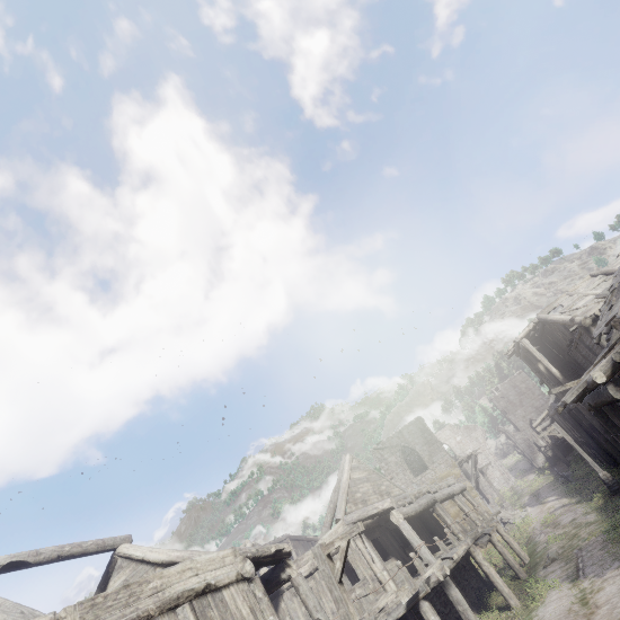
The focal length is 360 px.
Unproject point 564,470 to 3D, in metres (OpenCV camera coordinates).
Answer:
(27.32, 17.37, 39.61)

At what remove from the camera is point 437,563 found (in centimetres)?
1322

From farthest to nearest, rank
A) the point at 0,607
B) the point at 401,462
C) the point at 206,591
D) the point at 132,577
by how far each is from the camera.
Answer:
the point at 401,462
the point at 132,577
the point at 206,591
the point at 0,607

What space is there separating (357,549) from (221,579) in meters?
8.04

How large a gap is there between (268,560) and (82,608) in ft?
18.3

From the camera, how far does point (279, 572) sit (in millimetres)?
11324

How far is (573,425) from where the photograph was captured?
32.1m

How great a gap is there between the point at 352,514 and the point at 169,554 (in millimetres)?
7916

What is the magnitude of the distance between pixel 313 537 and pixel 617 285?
35.8m

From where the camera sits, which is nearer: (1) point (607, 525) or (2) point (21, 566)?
(2) point (21, 566)

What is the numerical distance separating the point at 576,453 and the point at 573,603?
130 ft

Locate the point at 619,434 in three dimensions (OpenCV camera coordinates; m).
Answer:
(11.10, 4.50, 13.25)

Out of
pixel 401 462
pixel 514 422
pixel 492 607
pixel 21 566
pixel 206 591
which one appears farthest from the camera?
pixel 514 422

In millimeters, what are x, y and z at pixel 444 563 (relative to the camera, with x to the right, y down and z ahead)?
(4922, 9310, 13406)

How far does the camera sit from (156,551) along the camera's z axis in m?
11.4

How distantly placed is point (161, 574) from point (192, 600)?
941 millimetres

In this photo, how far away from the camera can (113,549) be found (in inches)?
481

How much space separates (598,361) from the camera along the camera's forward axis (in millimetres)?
12077

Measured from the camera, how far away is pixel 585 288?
25733mm

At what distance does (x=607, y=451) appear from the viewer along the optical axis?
30611 millimetres

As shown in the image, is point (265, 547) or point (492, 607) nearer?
point (265, 547)

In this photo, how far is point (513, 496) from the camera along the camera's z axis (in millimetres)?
43590

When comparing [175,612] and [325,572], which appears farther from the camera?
[325,572]
